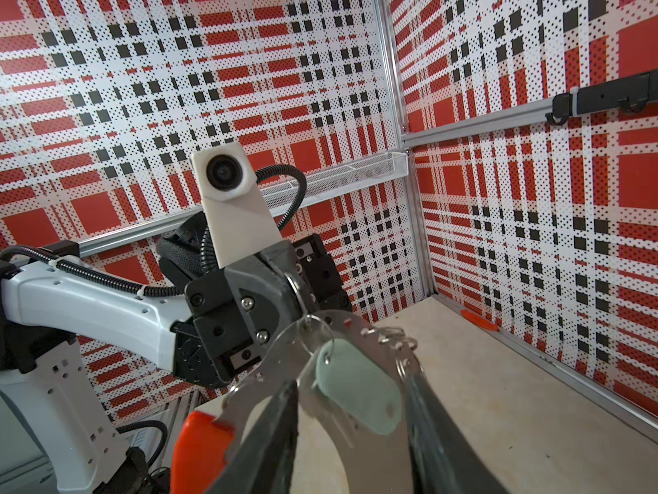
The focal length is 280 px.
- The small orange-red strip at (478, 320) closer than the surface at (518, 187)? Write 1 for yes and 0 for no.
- 0
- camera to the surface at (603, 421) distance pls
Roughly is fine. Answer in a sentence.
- The distance between the lens and the surface at (603, 421) is 403 millimeters.
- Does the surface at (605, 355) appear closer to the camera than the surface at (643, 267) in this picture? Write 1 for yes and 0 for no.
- 0
